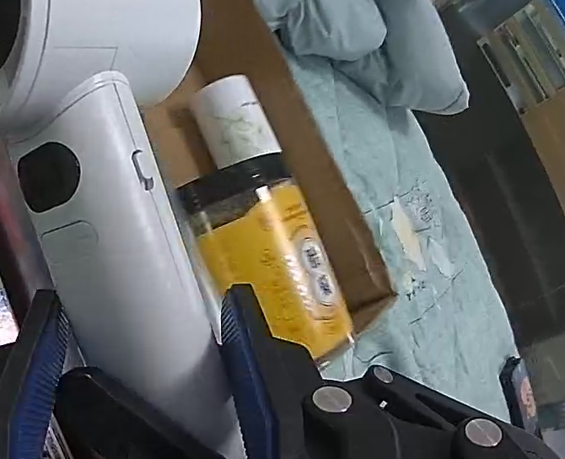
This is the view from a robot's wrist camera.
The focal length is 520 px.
**Question:** How far is the surface at (519, 451) from where the picture was taken? Round it.
**Answer:** 3 inches

**Question:** How far does the surface at (521, 289) lie from the point of view of this shot? Round it.
**Answer:** 102 inches

**Question:** Camera distance of the surface at (282, 108)? Round it.
**Answer:** 15 inches

**Question:** From the camera, how far is the surface at (479, 348)? Round it.
**Answer:** 25 inches

**Question:** Is the separation between the surface at (424, 248) and the camera under 20 inches? Return a boolean.
**Answer:** false

**Question:** Does the surface at (427, 155) lie beyond 20 inches of the camera? Return a boolean.
**Answer:** true

**Question:** I'd like to know the distance between the surface at (521, 289) and the surface at (427, 155). Round it.
**Answer:** 87 inches

